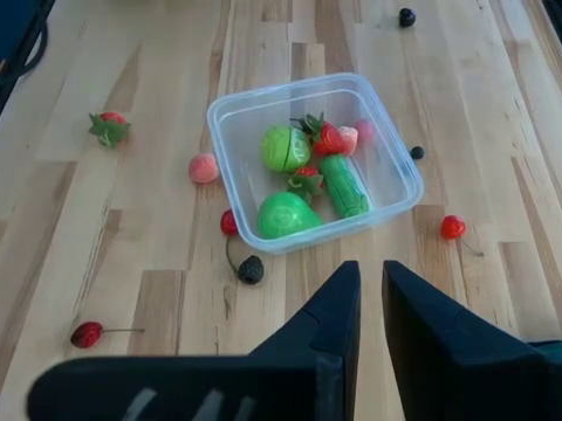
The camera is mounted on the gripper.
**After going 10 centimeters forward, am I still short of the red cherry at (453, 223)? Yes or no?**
yes

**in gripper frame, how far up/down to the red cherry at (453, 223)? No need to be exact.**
down by 9 centimeters

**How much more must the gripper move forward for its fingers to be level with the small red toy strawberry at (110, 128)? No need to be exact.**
31 centimeters

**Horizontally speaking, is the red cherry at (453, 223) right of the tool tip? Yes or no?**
yes

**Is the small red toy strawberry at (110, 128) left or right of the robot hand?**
left

